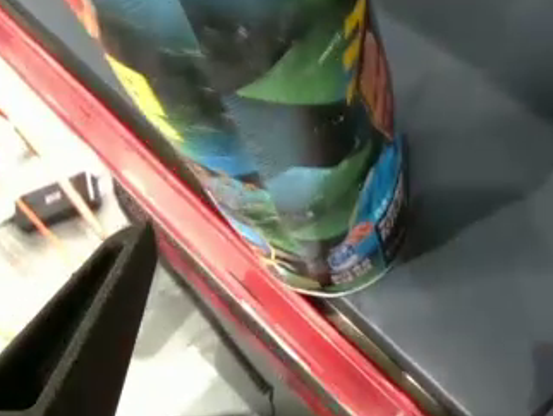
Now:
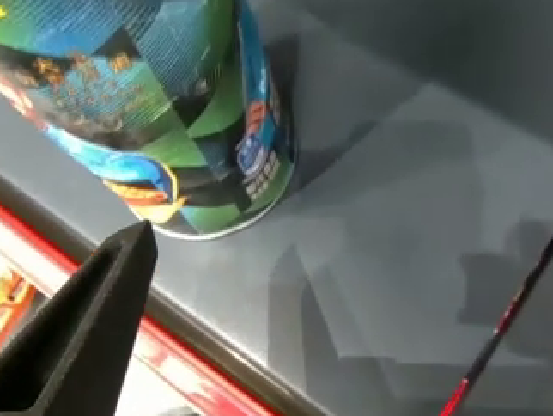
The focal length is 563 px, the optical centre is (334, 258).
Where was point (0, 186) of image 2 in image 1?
[186, 166]
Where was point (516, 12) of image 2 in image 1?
out of view
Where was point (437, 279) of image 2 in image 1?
[545, 291]
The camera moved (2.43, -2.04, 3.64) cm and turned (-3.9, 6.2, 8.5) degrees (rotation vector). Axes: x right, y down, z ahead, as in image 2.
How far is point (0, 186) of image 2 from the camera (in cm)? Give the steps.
In image 1: (186, 166)
Lens distortion: small
Corrected for the turn = (186, 166) rotated by (3.9, -6.2, -8.5) degrees = (101, 151)
Parallax in x = 101 - 0 = 101 px
Pixels from centre = 101 - 334 = -233 px
Depth = (focal length * move right - pixels from centre * move ahead) / parallax = (563 * 2.43 - (-233) * 3.64) / 101 = (1368.09 - (-848.12)) / 101 = 2216.21 / 101 = 21.9 cm
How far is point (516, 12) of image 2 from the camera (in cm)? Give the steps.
In image 1: out of view, so can't triangulate
Depth: about 22.0 cm
